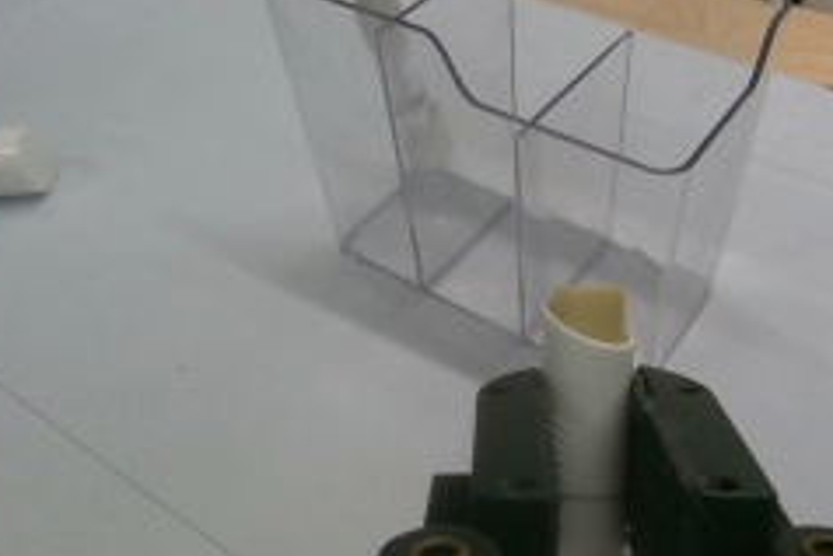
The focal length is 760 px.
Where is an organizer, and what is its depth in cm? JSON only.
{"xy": [530, 138], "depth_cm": 18.2}
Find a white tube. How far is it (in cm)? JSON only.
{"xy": [586, 333], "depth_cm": 10.0}
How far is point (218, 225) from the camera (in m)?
0.290
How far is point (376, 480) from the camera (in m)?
0.223
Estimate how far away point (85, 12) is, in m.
0.387
